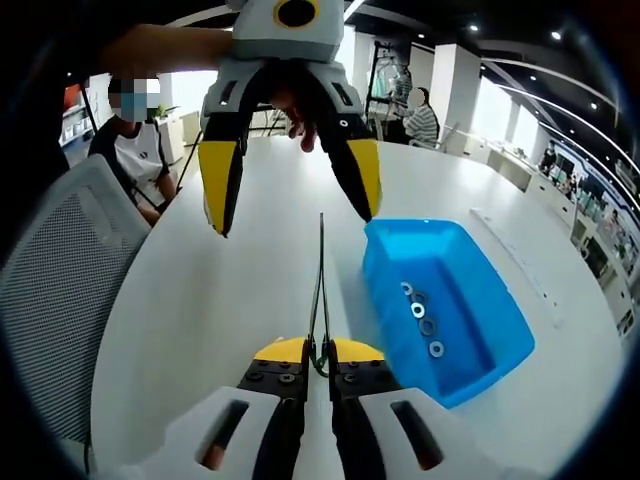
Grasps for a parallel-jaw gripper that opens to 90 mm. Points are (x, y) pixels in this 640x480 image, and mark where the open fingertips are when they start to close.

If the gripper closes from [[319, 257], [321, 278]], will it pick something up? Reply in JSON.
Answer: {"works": false, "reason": "too_narrow"}

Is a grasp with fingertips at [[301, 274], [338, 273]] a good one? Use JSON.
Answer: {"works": true}

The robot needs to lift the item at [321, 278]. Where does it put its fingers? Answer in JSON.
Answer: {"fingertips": [[309, 255], [333, 256]]}

